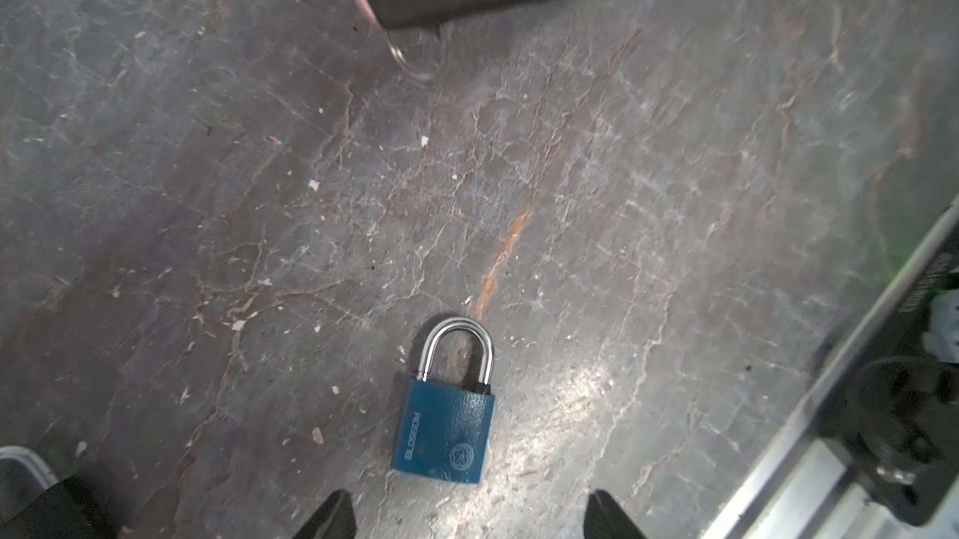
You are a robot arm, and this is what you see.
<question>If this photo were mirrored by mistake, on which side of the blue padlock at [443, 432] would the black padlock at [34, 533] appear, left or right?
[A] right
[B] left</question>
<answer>A</answer>
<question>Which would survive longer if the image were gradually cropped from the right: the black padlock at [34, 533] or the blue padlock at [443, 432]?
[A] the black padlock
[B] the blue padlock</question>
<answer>A</answer>
